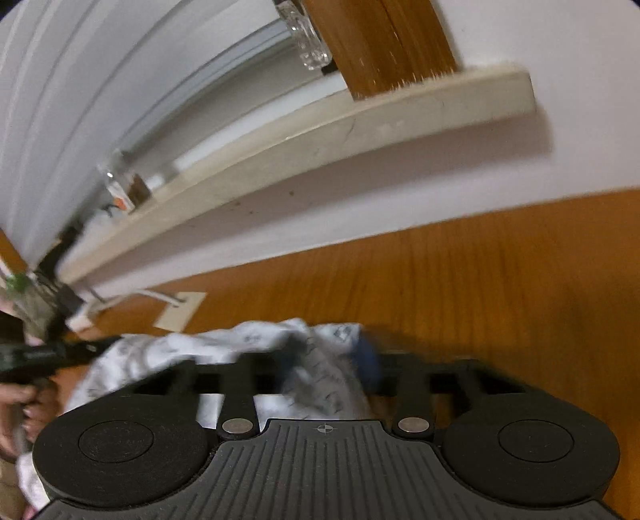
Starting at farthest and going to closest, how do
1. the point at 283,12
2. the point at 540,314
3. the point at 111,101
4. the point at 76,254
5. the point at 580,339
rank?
the point at 76,254
the point at 111,101
the point at 283,12
the point at 540,314
the point at 580,339

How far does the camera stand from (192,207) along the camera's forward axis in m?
0.230

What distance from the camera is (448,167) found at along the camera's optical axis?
0.206 metres

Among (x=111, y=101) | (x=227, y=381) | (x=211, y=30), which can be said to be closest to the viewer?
(x=227, y=381)

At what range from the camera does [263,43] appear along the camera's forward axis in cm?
22.1

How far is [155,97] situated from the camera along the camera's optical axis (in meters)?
0.271

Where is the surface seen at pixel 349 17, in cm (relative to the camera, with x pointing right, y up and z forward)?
(1.3, 15.3, 14.1)

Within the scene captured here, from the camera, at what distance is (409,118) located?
0.159 metres

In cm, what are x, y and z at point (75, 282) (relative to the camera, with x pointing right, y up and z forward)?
(-52.7, -4.0, 46.1)

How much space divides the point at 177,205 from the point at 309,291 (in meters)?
0.137

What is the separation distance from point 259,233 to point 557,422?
0.279m

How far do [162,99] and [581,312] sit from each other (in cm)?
43.1

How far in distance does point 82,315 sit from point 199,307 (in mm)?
350

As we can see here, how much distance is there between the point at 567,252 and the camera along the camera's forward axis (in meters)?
0.163

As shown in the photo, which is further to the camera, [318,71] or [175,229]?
[175,229]

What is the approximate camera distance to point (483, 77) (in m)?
0.132

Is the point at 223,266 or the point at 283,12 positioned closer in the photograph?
the point at 283,12

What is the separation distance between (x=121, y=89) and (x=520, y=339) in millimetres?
471

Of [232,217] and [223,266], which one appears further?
[223,266]

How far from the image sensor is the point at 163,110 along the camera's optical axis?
0.280 metres

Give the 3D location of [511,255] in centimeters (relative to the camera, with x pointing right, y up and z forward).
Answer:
(13.1, 0.6, 18.6)

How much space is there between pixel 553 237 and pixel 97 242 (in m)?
0.488

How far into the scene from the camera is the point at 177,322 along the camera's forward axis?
0.294 m
